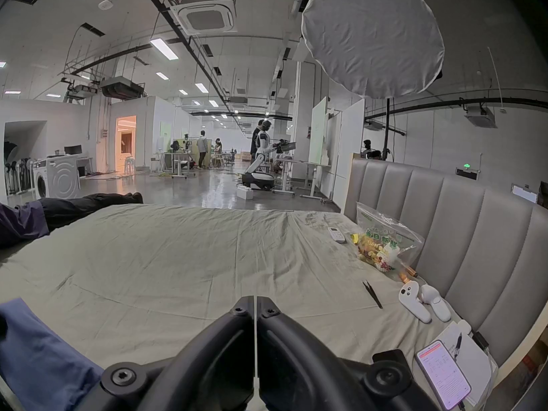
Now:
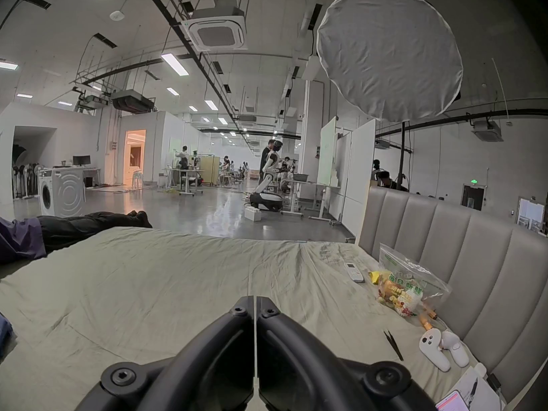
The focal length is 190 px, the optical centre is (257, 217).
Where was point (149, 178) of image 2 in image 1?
[141, 163]
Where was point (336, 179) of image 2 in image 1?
[327, 158]
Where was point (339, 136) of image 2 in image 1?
[330, 116]
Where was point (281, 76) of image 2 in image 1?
[272, 57]
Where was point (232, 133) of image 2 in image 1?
[224, 115]
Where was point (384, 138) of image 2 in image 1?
[376, 120]
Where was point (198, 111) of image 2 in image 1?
[188, 94]
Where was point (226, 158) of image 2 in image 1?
[218, 140]
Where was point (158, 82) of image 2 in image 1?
[148, 67]
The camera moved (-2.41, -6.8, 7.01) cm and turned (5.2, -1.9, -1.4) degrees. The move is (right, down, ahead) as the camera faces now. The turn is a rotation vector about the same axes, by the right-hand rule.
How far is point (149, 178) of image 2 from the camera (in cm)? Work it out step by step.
Same point in image 1: (141, 163)
Lens distortion: too large to triangulate
Estimated depth ≈ 628.7 cm
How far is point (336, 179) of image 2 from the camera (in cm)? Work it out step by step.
Same point in image 1: (327, 158)
Lens distortion: too large to triangulate
Estimated depth ≈ 348.4 cm
